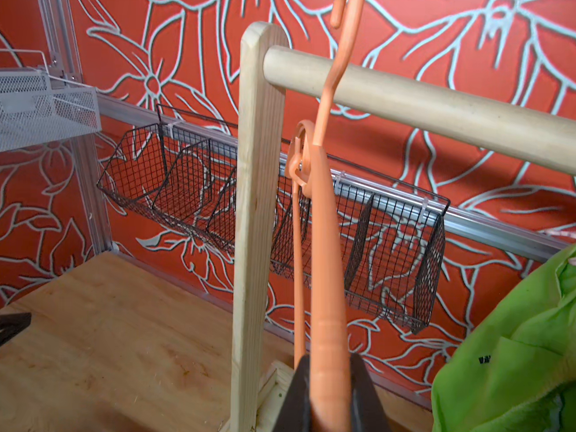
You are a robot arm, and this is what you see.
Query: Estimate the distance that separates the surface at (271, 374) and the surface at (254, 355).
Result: 19.4 cm or so.
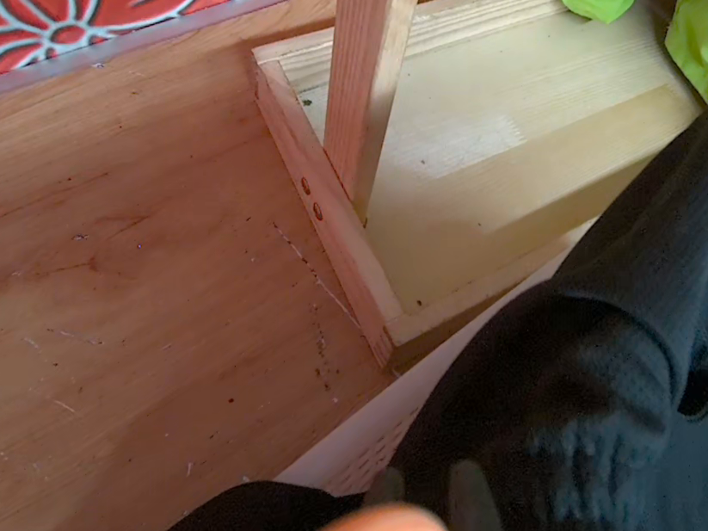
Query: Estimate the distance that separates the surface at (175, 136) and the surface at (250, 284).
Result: 12.8 cm or so.
